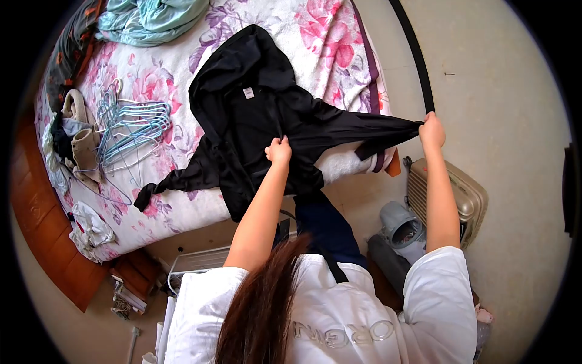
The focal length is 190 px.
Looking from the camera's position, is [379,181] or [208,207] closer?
[208,207]

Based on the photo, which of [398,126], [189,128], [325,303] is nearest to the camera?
[325,303]

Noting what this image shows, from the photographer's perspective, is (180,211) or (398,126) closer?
(398,126)

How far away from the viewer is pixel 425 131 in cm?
34.6

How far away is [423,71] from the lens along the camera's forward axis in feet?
2.565

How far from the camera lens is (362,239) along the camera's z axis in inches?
56.90

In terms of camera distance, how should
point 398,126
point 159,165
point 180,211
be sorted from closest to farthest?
point 398,126 < point 159,165 < point 180,211

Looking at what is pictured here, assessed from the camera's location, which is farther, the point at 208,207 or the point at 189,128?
the point at 208,207

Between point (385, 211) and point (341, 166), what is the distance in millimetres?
982

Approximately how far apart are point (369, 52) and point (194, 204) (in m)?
0.730

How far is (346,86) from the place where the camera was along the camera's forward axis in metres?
0.420

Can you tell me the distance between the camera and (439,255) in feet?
0.720

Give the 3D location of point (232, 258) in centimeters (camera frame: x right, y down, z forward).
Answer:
(-10.2, 11.5, 28.8)

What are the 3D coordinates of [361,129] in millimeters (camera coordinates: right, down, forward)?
(177, -154, 438)

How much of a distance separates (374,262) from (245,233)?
4.317 feet

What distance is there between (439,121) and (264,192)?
0.458 m

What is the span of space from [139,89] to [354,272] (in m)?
0.823

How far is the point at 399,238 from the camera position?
3.950 ft

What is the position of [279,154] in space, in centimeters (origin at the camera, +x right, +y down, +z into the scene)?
(-3.2, -8.3, 43.0)

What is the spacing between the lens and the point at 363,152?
516mm

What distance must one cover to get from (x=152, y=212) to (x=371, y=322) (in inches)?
31.67

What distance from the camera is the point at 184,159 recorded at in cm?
50.2

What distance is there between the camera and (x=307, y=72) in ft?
1.306
